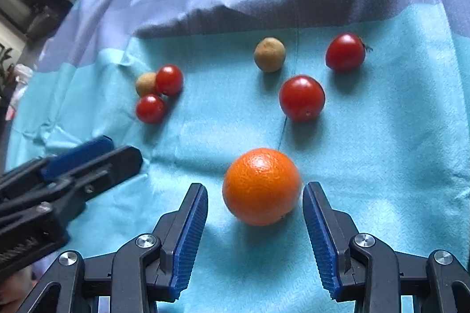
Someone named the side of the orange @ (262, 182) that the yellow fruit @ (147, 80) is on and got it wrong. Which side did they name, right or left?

right

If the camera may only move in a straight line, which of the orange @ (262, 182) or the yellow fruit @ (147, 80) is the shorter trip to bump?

the orange

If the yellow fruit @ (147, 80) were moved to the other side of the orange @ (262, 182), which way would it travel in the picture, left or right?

right

